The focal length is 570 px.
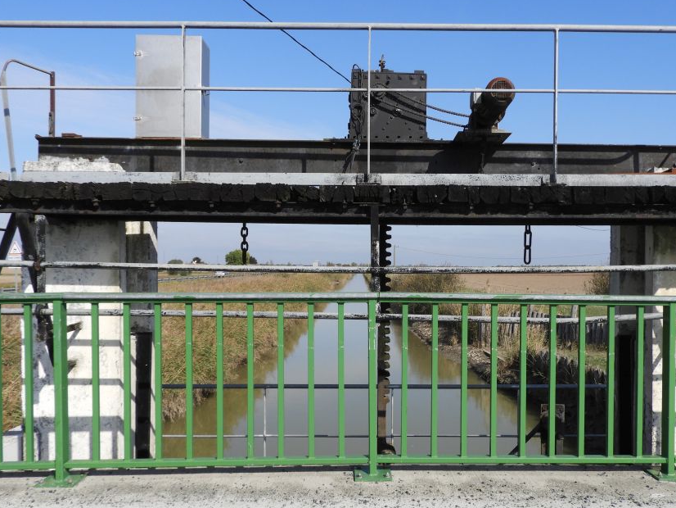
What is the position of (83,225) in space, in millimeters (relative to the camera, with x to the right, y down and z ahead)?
(-2536, -280, 5878)

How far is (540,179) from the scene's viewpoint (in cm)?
552

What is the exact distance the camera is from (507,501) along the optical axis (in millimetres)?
3222

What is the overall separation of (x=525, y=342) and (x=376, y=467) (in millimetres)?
1229

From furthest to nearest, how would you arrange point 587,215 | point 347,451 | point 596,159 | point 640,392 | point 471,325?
point 471,325 → point 347,451 → point 596,159 → point 587,215 → point 640,392

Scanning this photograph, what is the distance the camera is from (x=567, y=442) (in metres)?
12.3

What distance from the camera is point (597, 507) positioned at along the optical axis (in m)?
3.12

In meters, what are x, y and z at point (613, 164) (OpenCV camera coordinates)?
(3.06, -1.00, 6.20)

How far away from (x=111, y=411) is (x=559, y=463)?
4.40m

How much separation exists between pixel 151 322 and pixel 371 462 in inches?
176

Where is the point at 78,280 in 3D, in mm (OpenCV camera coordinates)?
(-2595, 269, 5908)

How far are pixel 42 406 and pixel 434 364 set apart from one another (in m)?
4.28

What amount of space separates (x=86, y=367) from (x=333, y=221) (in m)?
2.87

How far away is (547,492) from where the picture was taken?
3.34 metres

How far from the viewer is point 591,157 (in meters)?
6.19

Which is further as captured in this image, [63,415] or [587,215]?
[587,215]

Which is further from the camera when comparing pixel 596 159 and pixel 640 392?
pixel 596 159

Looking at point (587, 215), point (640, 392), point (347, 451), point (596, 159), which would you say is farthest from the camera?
point (347, 451)

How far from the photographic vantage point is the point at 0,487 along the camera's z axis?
362cm

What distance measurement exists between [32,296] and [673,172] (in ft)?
19.3

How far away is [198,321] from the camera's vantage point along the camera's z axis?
23.8 metres

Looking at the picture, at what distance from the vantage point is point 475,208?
5274 millimetres

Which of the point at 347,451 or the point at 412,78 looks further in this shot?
the point at 347,451
